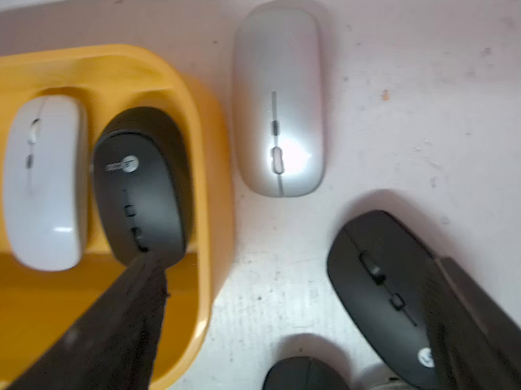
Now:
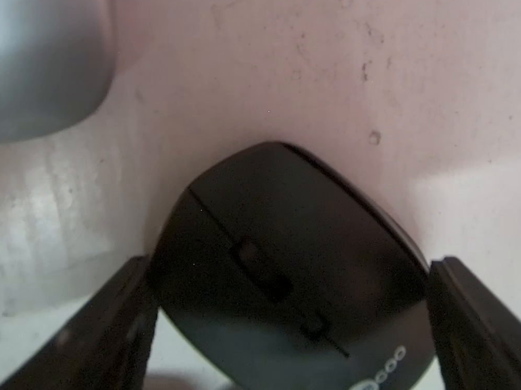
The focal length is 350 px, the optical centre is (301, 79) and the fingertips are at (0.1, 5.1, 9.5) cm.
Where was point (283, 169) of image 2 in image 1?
[382, 221]
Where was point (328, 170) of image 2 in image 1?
[400, 223]
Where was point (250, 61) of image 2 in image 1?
[374, 174]
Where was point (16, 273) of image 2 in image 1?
[281, 258]
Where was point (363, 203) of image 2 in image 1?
[414, 237]
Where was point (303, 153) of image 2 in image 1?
[390, 215]
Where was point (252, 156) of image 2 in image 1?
[370, 215]
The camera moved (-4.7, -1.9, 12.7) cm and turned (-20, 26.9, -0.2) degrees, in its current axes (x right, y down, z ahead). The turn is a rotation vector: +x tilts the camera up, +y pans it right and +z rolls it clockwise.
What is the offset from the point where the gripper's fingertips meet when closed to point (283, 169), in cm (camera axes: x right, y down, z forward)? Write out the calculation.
Match in image 1: (382, 221)
Lens distortion: small, but non-square pixels can throw off triangulation
Estimated depth ≈ 9.1 cm
Right of the camera = (x − centre x) × depth ÷ focal length = (283 − 301) × 9.1 ÷ 350 = -0.5 cm
Down from the camera = (y − centre y) × depth ÷ focal length = (169 − 79) × 9.1 ÷ 350 = 2.3 cm
Offset = (right, down, depth) − fingertips = (-0.5, 2.3, 9.1) − (0.1, 5.1, 9.5) = (-0.6, -2.8, -0.4) cm
Between the fingers? no
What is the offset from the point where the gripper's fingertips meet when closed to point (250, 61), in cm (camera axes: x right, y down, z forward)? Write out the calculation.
Match in image 1: (374, 174)
Lens distortion: small
Without the rotation = (374, 174) rotated by (20, -26.9, 0.2) degrees = (205, 48)
Disparity in x = 205 − 250 = -45 px
Pixels from centre = 205 − 301 = -96 px
Depth = (focal length × move right − pixels from centre × move ahead) ÷ disparity = (350 × (-4.7) − (-96) × 12.7) ÷ (-45) = (-1645 − (-1219.2)) ÷ (-45) = -425.8 ÷ (-45) = 9.5 cm
Right of the camera = (x − centre x) × depth ÷ focal length = (250 − 301) × 9.5 ÷ 350 = -1.4 cm
Down from the camera = (y − centre y) × depth ÷ focal length = (61 − 79) × 9.5 ÷ 350 = -0.5 cm
Offset = (right, down, depth) − fingertips = (-1.4, -0.5, 9.5) − (0.1, 5.1, 9.5) = (-1.5, -5.6, 0.0) cm
Between the fingers? no
